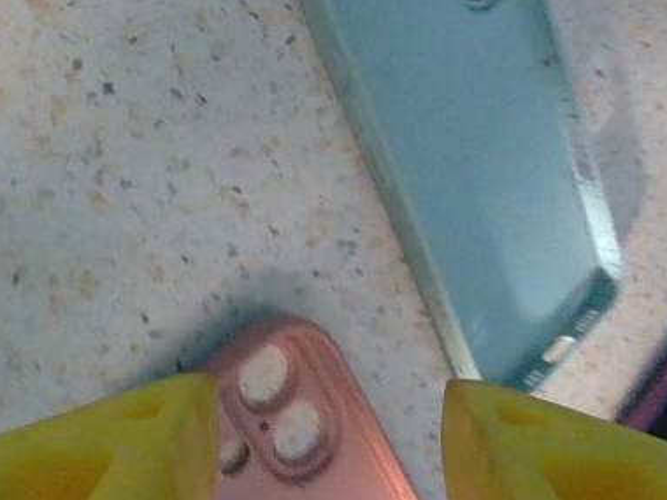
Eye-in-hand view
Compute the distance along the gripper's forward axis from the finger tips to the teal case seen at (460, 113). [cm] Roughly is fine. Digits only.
11

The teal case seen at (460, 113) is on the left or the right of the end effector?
right

